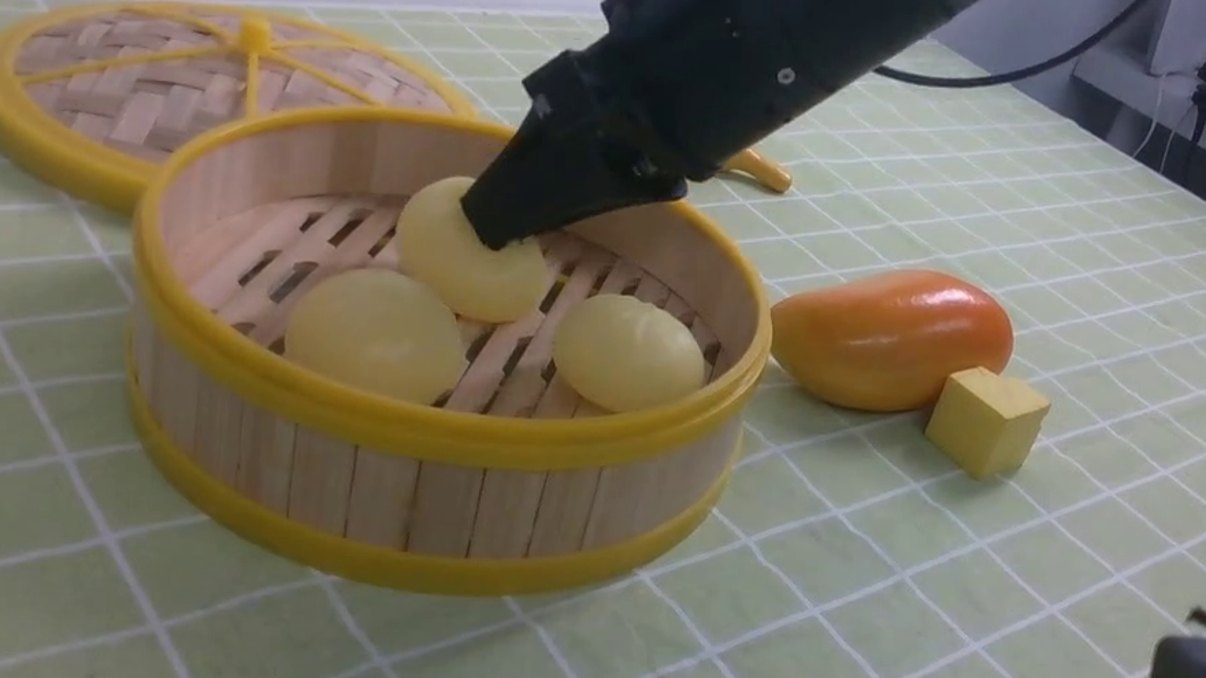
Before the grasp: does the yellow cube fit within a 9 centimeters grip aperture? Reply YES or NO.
YES
